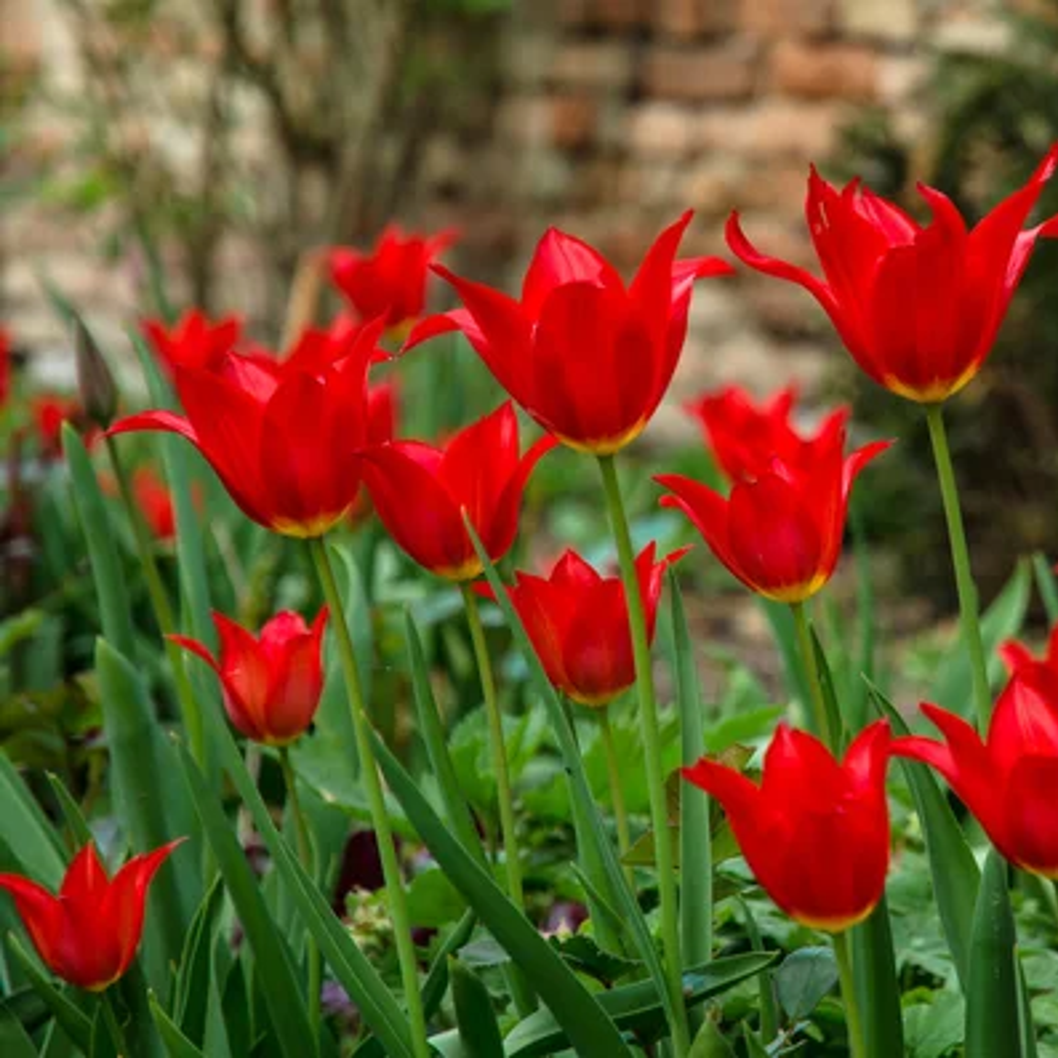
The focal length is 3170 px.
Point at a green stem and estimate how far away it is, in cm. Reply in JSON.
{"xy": [654, 744], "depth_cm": 97.5}
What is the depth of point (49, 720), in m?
1.41
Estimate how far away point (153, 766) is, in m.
1.21
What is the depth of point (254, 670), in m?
1.08
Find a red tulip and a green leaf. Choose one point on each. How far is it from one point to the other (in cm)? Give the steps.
Red tulip: pixel (915, 278), depth ~ 97.2 cm
Green leaf: pixel (688, 792), depth ~ 100.6 cm
Gap in the image plane ~ 17.5 cm
Depth gap = 100.6 - 97.2 = 3.4 cm
Total distance = sqrt(gap in the image plane**2 + depth gap**2) = sqrt(17.5**2 + 3.4**2) = 17.8 cm
